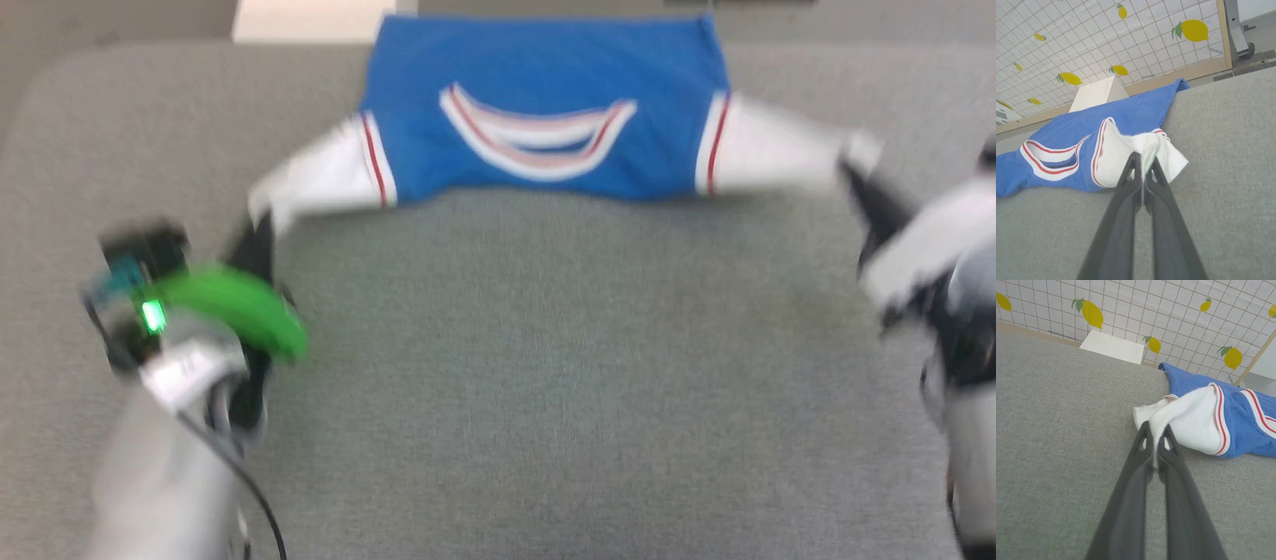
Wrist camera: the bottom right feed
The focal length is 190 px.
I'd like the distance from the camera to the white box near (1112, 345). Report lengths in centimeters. About 71.7 centimeters.
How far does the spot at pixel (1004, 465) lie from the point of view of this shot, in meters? About 0.156 meters.
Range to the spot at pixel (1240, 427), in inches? About 8.1 inches.
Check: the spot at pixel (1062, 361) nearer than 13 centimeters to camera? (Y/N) N.
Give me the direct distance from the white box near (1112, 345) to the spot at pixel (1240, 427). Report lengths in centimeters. About 62.3 centimeters.
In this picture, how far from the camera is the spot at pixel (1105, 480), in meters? About 0.164 meters.
